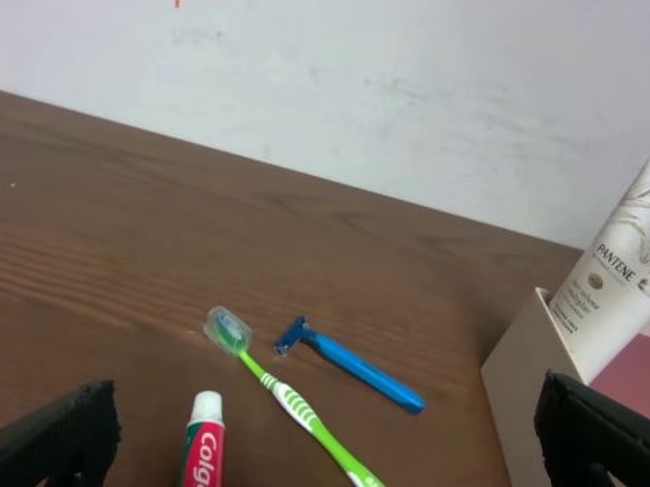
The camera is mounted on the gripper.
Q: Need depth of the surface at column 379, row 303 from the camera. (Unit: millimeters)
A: 415 mm
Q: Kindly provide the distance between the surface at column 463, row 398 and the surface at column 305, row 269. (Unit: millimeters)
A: 181 mm
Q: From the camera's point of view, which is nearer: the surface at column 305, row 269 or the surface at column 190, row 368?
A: the surface at column 190, row 368
